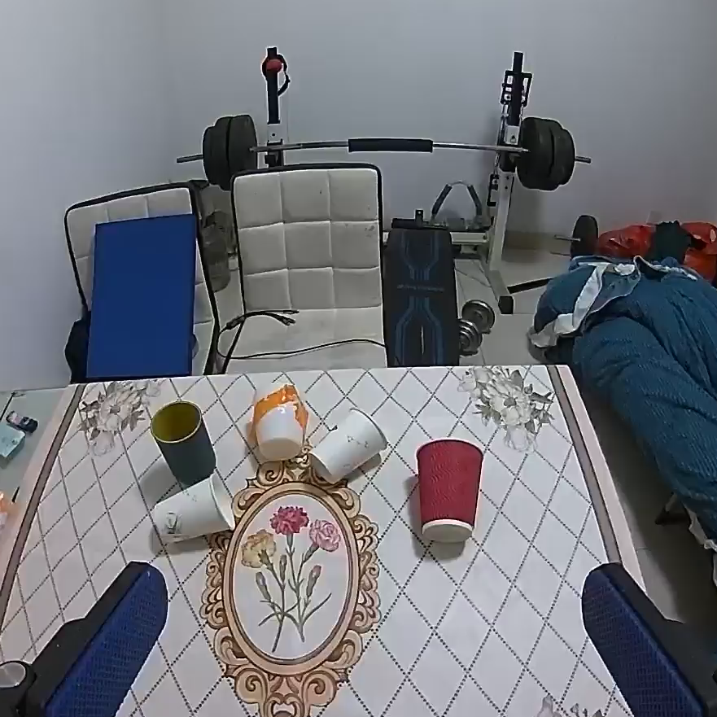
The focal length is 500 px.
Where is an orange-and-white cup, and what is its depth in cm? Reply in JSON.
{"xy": [281, 424], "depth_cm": 66.4}
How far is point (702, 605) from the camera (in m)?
1.207
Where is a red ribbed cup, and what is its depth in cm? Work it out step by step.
Location: (447, 488)
Edges: (441, 543), (451, 439)
Size in pixels = √((451 - 441)² + (543 - 439)²) = 104 px
Actual size ≈ 12.9 cm
Depth = focal length · actual size / size in pixels = 500 · 12.9 / 104 = 62.0 cm
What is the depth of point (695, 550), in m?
1.339
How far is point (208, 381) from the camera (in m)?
0.809
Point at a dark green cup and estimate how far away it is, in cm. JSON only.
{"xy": [185, 441], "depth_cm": 59.7}
